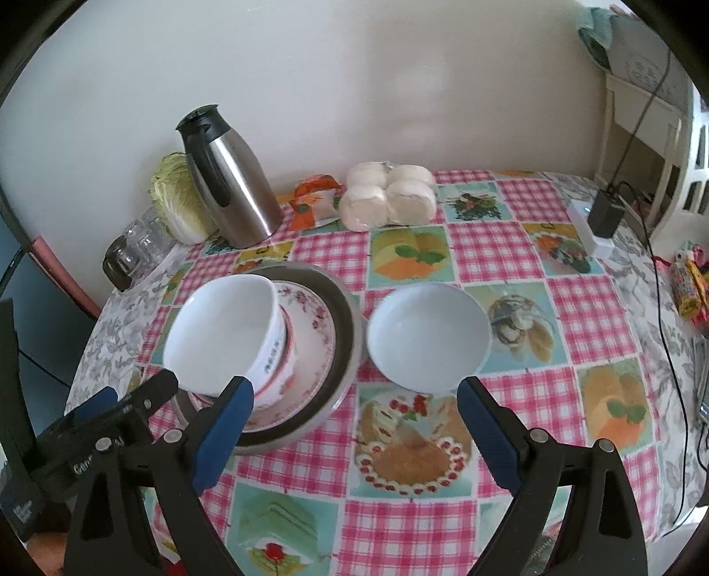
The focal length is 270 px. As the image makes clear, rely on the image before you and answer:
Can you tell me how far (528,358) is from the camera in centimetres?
24.8

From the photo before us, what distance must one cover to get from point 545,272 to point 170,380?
0.42 metres

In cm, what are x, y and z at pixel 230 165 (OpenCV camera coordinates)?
(-19.9, -22.7, 36.7)

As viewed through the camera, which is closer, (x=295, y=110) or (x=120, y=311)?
(x=295, y=110)

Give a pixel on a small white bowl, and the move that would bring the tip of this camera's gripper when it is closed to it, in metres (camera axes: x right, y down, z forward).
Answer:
(427, 332), offset (0.075, -0.007, 0.141)

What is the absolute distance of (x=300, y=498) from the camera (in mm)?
216

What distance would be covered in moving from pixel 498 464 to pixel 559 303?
0.972 ft

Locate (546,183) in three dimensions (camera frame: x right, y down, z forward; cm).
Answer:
(38.4, -24.1, 39.9)

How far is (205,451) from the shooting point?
0.07 meters

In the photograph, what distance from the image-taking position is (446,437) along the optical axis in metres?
0.23

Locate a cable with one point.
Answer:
[653, 260]

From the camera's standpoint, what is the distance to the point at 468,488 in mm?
191

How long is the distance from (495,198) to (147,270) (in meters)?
0.79

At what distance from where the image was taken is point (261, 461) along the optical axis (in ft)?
0.81

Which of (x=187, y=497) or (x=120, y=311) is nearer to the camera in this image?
(x=187, y=497)

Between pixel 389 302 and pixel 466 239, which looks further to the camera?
pixel 466 239

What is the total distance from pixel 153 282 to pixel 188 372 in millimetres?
478

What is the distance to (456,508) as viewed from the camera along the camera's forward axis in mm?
182

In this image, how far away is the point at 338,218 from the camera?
1.428ft

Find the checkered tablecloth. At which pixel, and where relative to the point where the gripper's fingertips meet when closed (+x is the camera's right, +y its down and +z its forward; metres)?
(487, 239), offset (0.195, -0.131, 0.225)
